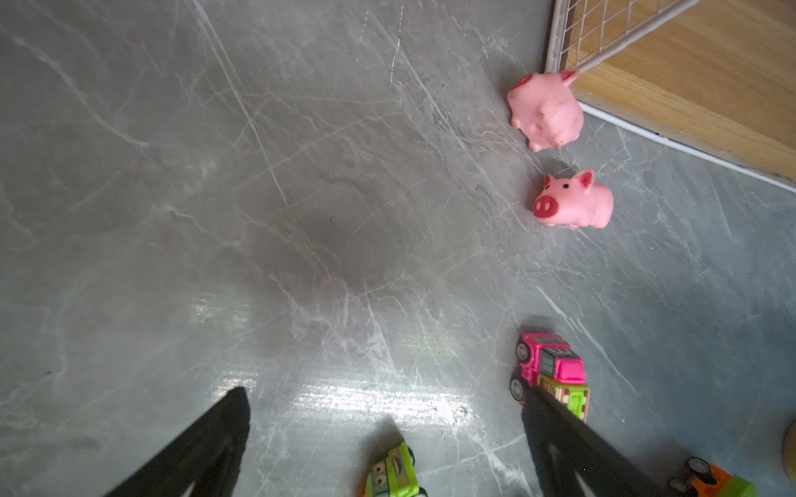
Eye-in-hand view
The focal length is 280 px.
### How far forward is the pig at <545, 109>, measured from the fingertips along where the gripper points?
0.104 metres.

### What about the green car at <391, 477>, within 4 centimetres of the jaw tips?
No.

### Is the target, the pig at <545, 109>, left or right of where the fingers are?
Right.

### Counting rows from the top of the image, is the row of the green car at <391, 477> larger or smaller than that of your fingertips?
Larger.

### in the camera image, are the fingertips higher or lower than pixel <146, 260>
Lower.

